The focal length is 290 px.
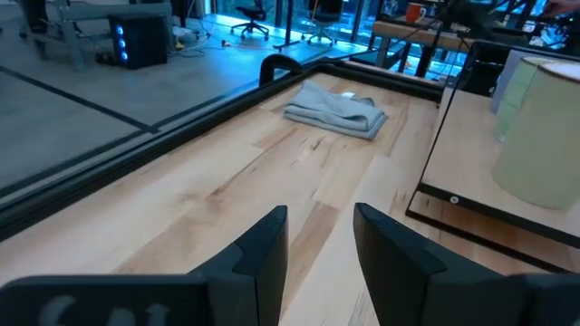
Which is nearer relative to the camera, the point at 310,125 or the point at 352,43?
the point at 310,125

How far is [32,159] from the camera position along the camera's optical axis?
1.663 meters

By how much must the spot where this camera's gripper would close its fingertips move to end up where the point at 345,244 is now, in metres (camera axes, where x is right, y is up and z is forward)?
(0.040, -0.055, 0.167)

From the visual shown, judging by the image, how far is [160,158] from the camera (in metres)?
0.361

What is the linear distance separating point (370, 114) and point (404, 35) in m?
1.613

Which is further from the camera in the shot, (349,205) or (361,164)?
(361,164)

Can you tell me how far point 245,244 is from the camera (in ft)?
0.237

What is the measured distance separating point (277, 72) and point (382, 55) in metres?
1.563

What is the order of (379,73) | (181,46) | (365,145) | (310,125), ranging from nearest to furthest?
(365,145), (310,125), (379,73), (181,46)

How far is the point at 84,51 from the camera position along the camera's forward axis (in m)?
3.308

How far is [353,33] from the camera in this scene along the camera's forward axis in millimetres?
4563

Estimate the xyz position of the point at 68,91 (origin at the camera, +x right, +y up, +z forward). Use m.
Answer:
(-1.939, 0.648, 2.503)

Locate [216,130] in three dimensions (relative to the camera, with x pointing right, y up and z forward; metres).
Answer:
(-0.114, 0.052, 0.435)

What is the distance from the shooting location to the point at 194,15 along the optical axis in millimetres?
5070

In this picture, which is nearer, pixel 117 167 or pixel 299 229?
pixel 299 229

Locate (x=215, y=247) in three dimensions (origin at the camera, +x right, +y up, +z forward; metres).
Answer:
(-0.068, -0.072, 0.257)

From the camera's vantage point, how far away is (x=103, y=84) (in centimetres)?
270.2

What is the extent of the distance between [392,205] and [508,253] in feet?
0.388

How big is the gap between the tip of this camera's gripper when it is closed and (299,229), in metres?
0.182

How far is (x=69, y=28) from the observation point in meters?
2.707

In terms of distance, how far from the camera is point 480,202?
28.0 cm

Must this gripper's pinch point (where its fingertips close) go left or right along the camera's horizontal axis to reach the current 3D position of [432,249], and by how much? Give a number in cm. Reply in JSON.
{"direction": "right", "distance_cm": 2.3}

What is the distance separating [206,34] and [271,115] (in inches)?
191.84

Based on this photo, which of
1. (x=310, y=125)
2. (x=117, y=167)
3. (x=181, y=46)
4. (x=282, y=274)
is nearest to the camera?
(x=282, y=274)

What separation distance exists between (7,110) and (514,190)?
9.625 feet

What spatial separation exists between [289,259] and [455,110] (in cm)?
40.4

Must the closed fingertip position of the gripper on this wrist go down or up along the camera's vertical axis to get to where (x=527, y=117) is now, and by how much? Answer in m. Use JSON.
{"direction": "up", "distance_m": 0.065}
